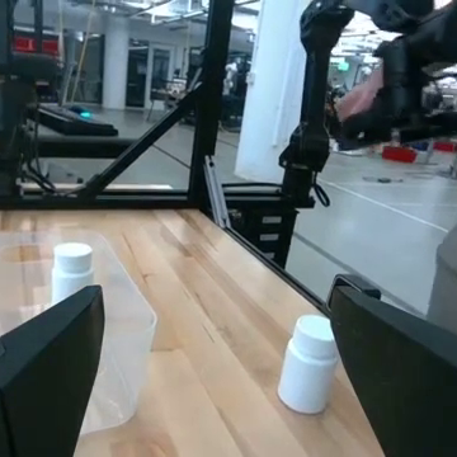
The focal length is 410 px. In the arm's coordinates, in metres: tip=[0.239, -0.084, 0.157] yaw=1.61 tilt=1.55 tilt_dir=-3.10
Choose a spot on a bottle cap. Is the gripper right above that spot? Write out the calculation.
Bottle cap: at (312, 338)
Where the gripper would land: below the picture
Offset right in the picture ≈ 0.090 m
Offset up in the picture ≈ 0.139 m
Picture right, in the arm's axes = (cos(yaw), sin(yaw)) = (cos(1.61), sin(1.61)) = (-0.039, 0.999)
Picture up, in the arm's axes = (-sin(yaw), cos(yaw)) = (-0.999, -0.039)
Move = offset right × picture right + offset up × picture up = 0.090 × (-0.039, 0.999) + 0.139 × (-0.999, -0.039) = (-0.142, 0.084) m
Goal = tip + move = (0.239, -0.084) + (-0.142, 0.084) = (0.097, 0.000) m
Length of the move = √((-0.142)² + 0.084²) = 0.165 m
Lined up (within 0.02 m)? 0.165 ≥ 0.02, so no
